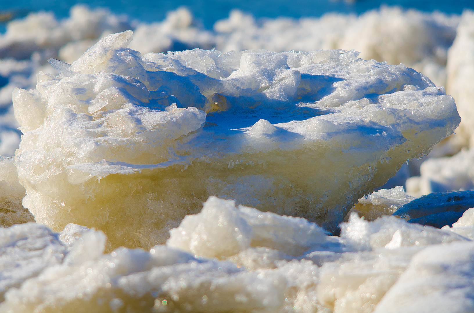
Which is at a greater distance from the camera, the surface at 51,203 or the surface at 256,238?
surface at 51,203
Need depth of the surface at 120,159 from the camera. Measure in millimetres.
827
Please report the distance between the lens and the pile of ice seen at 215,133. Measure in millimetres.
900
